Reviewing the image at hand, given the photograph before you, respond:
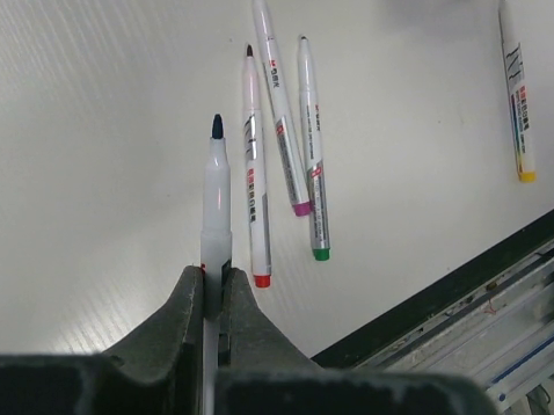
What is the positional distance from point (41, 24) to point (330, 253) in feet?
0.657

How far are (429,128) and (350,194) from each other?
7.3cm

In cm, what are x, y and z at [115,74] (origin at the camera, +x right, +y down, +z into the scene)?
(-8.2, -6.7, 22.4)

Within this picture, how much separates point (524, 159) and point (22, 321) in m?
0.339

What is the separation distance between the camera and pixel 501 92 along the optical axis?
333mm

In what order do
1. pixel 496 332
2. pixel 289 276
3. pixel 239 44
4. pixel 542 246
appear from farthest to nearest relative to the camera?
pixel 542 246 > pixel 496 332 > pixel 289 276 > pixel 239 44

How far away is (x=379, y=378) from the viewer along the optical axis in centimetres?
3.4

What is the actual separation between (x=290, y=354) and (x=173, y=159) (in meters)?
0.177

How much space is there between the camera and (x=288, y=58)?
263 millimetres

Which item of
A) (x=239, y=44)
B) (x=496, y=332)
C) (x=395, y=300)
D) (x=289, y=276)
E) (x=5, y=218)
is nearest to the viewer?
(x=5, y=218)

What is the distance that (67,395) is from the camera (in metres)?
0.031

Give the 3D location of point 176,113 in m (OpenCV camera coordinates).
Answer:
(-0.053, -0.050, 0.238)

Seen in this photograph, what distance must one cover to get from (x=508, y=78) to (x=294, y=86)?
0.166 meters

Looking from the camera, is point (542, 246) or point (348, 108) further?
point (542, 246)

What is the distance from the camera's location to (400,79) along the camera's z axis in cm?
29.6

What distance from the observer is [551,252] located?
0.371 m

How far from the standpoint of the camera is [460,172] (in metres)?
0.323

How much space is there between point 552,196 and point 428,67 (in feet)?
0.493

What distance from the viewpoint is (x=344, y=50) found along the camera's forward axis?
0.914 feet

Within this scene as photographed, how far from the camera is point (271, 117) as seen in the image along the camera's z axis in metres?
0.262

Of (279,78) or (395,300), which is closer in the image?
(279,78)

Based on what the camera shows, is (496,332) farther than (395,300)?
Yes

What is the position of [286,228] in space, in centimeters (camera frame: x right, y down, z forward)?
(0.5, 1.3, 27.0)
